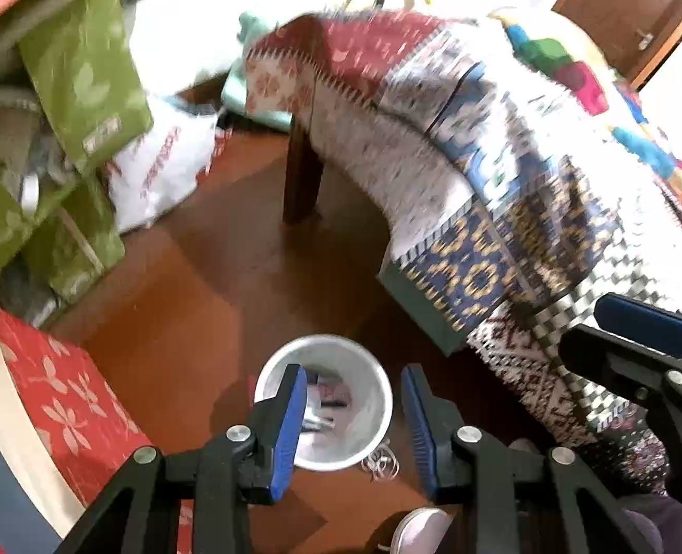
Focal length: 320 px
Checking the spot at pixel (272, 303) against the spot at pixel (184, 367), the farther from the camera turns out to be the spot at pixel (272, 303).
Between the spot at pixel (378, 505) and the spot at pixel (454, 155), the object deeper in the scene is the spot at pixel (378, 505).
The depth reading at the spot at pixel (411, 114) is 30.6 centimeters.
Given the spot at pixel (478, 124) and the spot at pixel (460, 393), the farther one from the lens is the spot at pixel (460, 393).
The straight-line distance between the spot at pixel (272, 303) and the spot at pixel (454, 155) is 47.5 centimeters.
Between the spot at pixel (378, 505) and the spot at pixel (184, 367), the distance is 46.7 centimeters.
